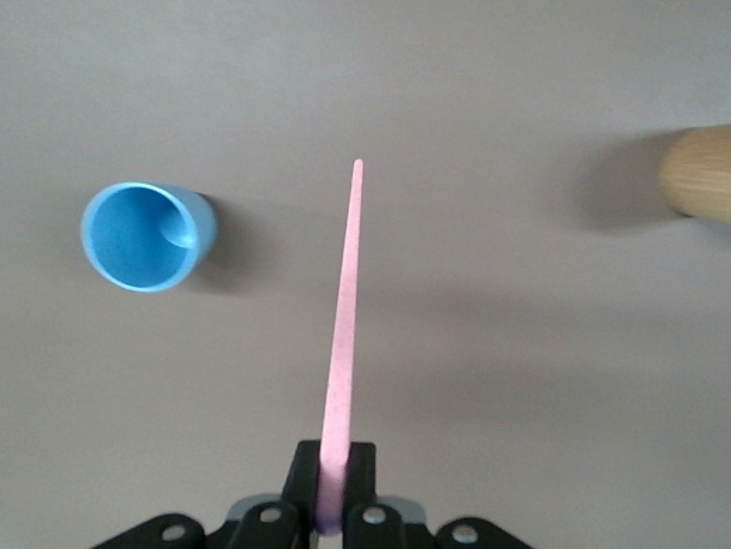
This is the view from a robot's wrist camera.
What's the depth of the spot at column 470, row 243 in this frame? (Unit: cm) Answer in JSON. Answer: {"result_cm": 49.9}
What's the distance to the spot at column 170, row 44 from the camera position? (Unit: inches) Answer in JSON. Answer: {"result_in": 18.1}
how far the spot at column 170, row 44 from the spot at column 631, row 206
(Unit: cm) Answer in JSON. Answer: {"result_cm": 43.0}
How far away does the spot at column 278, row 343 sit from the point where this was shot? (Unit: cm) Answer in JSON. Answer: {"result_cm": 51.9}
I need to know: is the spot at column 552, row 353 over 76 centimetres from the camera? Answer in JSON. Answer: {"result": false}
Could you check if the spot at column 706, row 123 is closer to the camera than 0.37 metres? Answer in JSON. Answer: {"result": false}
